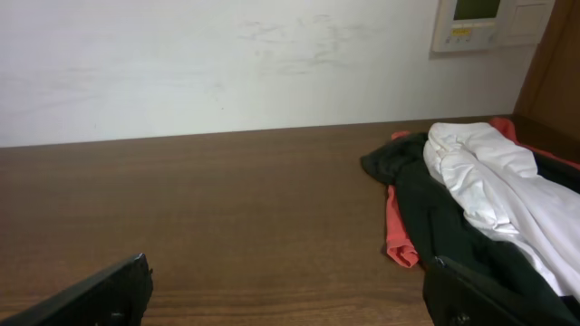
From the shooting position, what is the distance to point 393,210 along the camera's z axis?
36.9 centimetres

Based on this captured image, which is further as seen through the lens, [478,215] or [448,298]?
[478,215]

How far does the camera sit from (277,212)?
38.9 cm

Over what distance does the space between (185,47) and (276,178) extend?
0.307 metres

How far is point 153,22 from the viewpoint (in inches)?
20.47

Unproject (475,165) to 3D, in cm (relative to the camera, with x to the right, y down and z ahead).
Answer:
(25.5, 0.5, 39.6)

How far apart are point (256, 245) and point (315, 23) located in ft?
1.358

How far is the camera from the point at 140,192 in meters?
0.444

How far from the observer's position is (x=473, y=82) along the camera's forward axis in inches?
24.21

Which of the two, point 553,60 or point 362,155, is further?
point 553,60

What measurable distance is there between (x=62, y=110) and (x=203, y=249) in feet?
1.582

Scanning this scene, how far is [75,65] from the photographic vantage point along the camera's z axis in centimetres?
54.6

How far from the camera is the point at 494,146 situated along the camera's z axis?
429 millimetres

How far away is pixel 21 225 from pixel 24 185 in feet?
0.422

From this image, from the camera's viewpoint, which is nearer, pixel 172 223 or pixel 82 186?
pixel 172 223

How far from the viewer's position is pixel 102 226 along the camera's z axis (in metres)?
0.379

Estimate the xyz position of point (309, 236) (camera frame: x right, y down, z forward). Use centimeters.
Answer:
(2.6, 8.8, 34.5)
